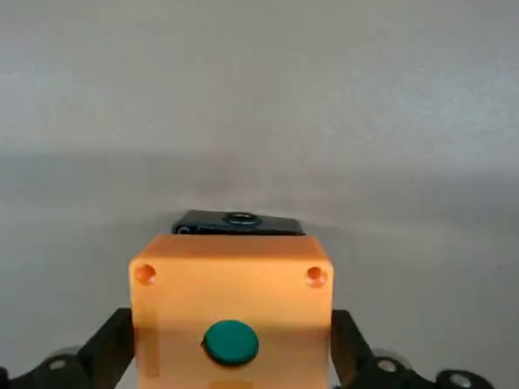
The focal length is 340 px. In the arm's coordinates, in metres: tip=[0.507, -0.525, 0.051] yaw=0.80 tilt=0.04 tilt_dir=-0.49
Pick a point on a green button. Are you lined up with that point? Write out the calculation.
Green button: at (232, 342)
Going straight down, the gripper lands at: (235, 314)
Offset right in the image ~ 0.001 m
Offset up in the image ~ 0.002 m
Image right, in the arm's axes = (cos(yaw), sin(yaw)) = (cos(0.80), sin(0.80)) = (0.697, 0.717)
Image up, in the arm's axes = (-sin(yaw), cos(yaw)) = (-0.717, 0.697)
Move = offset right * image right + offset up * image up = 0.001 * (0.697, 0.717) + 0.002 * (-0.717, 0.697) = (-0.001, 0.002) m
Target = tip + move = (0.507, -0.525) + (-0.001, 0.002) = (0.506, -0.523) m
Length of the move = sqrt((-0.001)**2 + 0.002**2) = 0.002 m
Lined up (within 0.02 m)? 0.002 < 0.02, so yes
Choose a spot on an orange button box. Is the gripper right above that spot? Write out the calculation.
Orange button box: at (230, 271)
Going straight down, the gripper lands at: (235, 314)
Offset right in the image ~ 0.000 m
Offset up in the image ~ 0.030 m
Image right, in the arm's axes = (cos(yaw), sin(yaw)) = (cos(0.80), sin(0.80)) = (0.697, 0.717)
Image up, in the arm's axes = (-sin(yaw), cos(yaw)) = (-0.717, 0.697)
Move = offset right * image right + offset up * image up = 0.000 * (0.697, 0.717) + 0.030 * (-0.717, 0.697) = (-0.022, 0.021) m
Target = tip + move = (0.507, -0.525) + (-0.022, 0.021) = (0.485, -0.504) m
Length of the move = sqrt((-0.022)**2 + 0.021**2) = 0.030 m
Lined up (within 0.02 m)? 0.030 >= 0.02, so no
